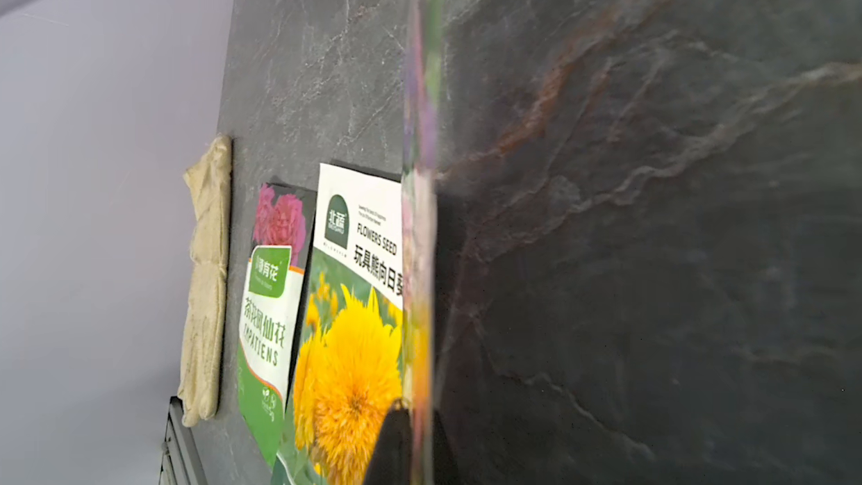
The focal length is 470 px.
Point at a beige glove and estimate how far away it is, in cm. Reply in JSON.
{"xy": [210, 175], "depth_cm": 47.8}
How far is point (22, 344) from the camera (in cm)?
51.1
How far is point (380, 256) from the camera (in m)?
0.192
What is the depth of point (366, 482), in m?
0.075
